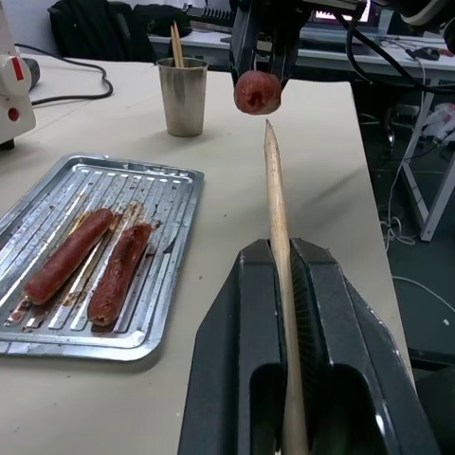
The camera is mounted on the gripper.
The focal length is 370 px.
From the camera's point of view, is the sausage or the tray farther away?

sausage

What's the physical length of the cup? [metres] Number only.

0.081

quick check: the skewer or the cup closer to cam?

skewer

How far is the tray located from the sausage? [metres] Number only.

0.181

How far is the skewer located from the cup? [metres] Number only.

0.391

